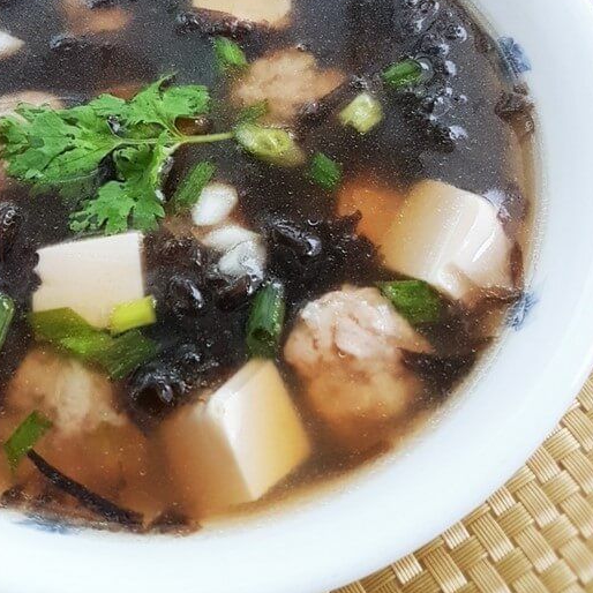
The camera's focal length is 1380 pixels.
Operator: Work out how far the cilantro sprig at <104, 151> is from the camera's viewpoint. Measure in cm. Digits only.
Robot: 31.8
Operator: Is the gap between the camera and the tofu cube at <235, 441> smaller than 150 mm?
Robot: No
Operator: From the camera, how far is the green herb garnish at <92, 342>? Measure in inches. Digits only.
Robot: 11.8
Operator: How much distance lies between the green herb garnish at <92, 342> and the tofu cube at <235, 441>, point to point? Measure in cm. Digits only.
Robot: 4.0
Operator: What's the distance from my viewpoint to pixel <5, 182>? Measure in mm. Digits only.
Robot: 324
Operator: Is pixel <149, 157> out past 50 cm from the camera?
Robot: No
